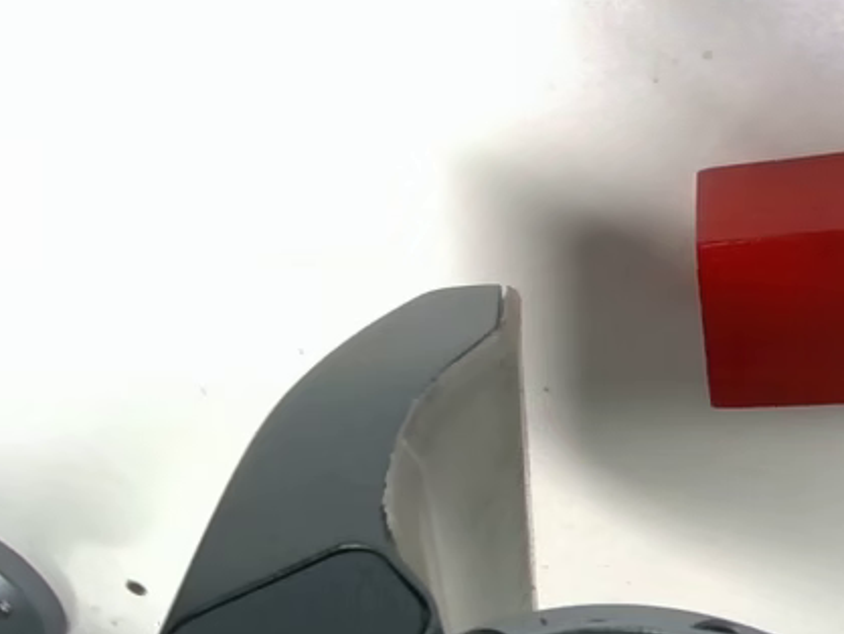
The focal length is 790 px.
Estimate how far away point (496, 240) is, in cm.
20.6
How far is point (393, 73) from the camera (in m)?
0.19
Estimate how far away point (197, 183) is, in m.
0.21
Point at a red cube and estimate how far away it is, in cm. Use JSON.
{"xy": [810, 240], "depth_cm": 14.9}
